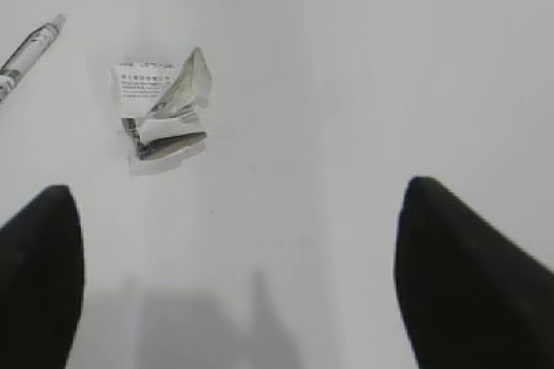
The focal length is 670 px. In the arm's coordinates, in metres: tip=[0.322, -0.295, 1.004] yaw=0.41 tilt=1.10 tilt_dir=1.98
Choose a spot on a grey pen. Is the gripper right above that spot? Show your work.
Grey pen: pixel (30, 51)
Going straight down, the gripper lands: below the picture
Error right in the picture: about -0.129 m
Error up in the picture: about 0.235 m
Picture right, in the arm's axes = (cos(yaw), sin(yaw)) = (cos(0.41), sin(0.41)) = (0.917, 0.399)
Picture up, in the arm's axes = (-sin(yaw), cos(yaw)) = (-0.399, 0.917)
Move = error right * picture right + error up * picture up = -0.129 * (0.917, 0.399) + 0.235 * (-0.399, 0.917) = (-0.212, 0.164) m
New position = tip + move = (0.322, -0.295) + (-0.212, 0.164) = (0.110, -0.131) m
Distance to move = sqrt((-0.212)^2 + 0.164^2) = 0.268 m
Lined up (within 0.02 m)? 0.268 >= 0.02, so no
